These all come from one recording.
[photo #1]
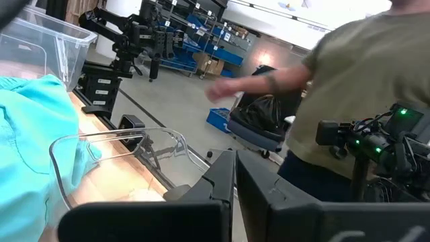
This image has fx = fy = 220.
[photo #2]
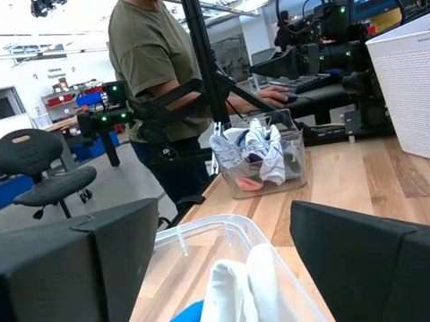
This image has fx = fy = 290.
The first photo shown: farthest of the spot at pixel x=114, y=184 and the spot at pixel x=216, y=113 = the spot at pixel x=216, y=113
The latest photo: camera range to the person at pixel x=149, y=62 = 34.6 inches
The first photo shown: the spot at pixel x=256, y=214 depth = 2.8 inches
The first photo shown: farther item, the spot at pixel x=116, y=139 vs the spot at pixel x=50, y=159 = the spot at pixel x=116, y=139
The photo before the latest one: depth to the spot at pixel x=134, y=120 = 17.1 inches
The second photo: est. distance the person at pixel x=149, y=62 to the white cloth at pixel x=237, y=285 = 33.6 inches
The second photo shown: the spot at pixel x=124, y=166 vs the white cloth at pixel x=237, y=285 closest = the white cloth at pixel x=237, y=285
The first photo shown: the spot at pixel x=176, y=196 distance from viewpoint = 13.9 inches
